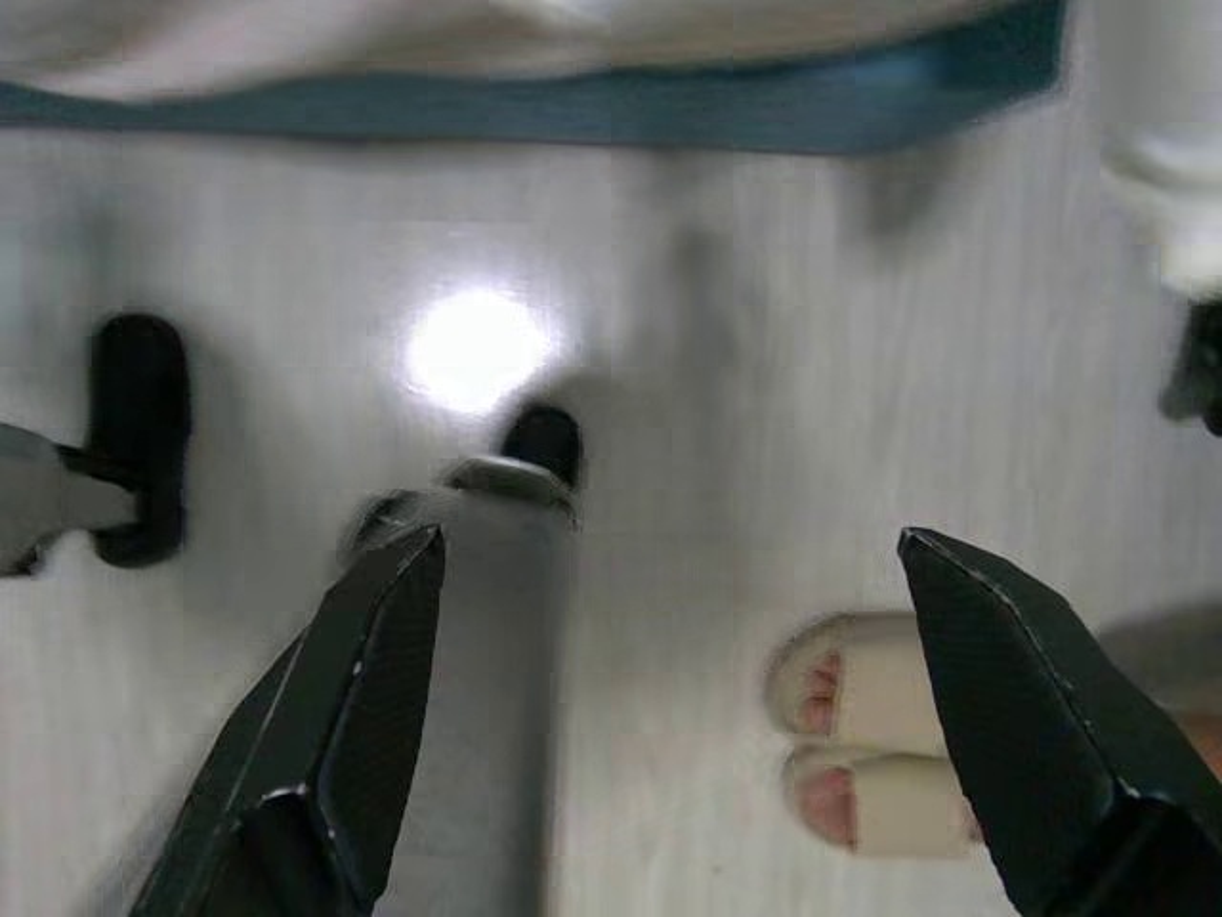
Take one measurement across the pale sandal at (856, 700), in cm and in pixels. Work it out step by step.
True span ≈ 10.1 cm
Opposite edges: (856, 616), (856, 747)
Apparent span = 747 - 616 = 131 px
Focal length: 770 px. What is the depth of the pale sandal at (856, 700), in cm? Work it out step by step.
Depth = focal length × true span / apparent span = 770 × 10.1 / 131 = 59.4 cm
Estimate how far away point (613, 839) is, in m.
0.644
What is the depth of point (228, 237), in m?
0.564
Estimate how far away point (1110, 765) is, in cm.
6.8
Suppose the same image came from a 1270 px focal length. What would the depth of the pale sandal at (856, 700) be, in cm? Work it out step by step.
Depth = focal length × true span / apparent span = 1270 × 10.1 / 131 = 97.9 cm
